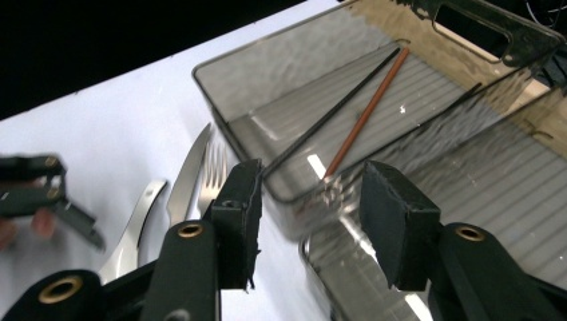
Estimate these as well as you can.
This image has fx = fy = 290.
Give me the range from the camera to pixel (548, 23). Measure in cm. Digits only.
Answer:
110
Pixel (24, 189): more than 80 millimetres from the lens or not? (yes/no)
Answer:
Yes.
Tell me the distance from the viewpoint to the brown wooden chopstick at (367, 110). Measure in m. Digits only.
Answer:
0.29
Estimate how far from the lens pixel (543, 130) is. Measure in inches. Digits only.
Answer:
10
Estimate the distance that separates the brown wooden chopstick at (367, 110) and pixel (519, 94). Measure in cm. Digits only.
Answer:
14
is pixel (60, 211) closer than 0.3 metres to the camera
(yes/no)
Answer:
Yes.
